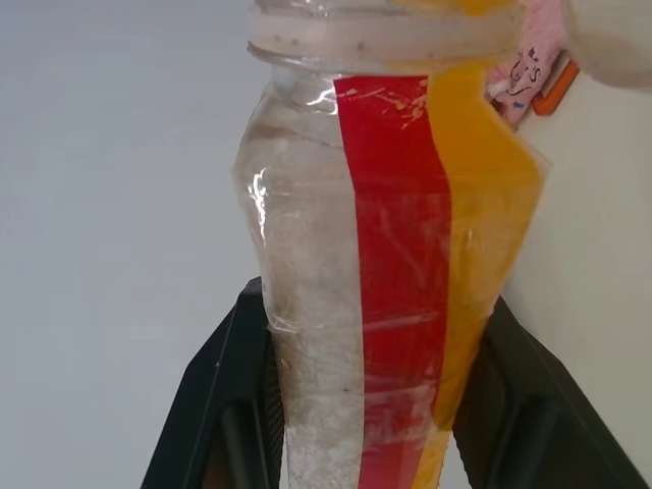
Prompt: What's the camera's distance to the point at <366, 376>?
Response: 0.068 meters

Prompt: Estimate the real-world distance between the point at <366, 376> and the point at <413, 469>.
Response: 0.027 meters

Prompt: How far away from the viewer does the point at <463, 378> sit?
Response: 0.070 meters

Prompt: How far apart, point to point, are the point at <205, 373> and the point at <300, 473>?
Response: 0.037 meters

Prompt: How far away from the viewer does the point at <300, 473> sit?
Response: 0.083 meters

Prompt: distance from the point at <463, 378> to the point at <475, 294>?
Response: 0.017 meters

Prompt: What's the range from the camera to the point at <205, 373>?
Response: 0.062 meters

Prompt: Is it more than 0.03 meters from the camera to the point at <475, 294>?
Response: yes

